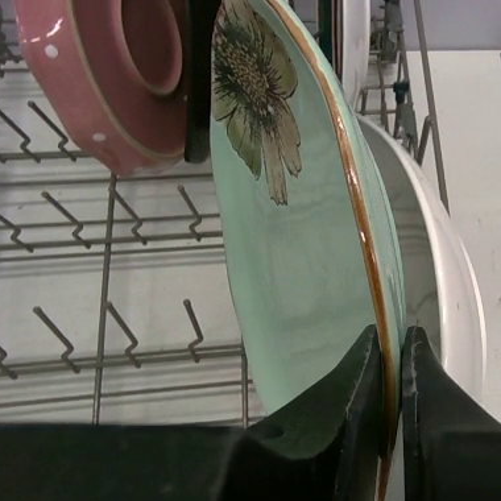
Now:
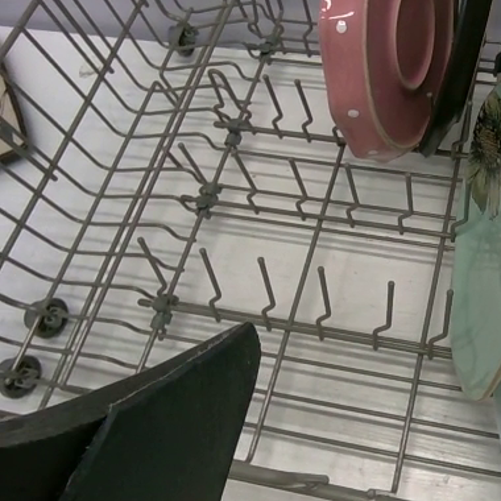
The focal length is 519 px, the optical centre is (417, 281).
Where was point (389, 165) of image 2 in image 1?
[169, 172]
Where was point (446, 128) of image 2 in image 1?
[209, 130]
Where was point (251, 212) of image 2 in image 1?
[23, 252]
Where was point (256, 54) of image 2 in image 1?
out of view
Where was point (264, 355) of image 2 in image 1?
[79, 398]
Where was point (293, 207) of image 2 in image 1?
[70, 237]
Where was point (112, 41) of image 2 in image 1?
out of view
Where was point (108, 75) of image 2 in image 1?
out of view
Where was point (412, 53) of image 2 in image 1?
[154, 56]
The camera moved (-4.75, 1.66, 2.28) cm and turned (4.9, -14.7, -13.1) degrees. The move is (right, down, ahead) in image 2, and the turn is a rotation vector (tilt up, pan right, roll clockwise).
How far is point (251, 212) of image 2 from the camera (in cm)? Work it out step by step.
Same point in image 1: (23, 252)
Lens distortion: too large to triangulate
Depth by eye ≈ 49.3 cm
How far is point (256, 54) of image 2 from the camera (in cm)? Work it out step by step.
Same point in image 1: out of view, so can't triangulate
Depth by eye ≈ 54.4 cm
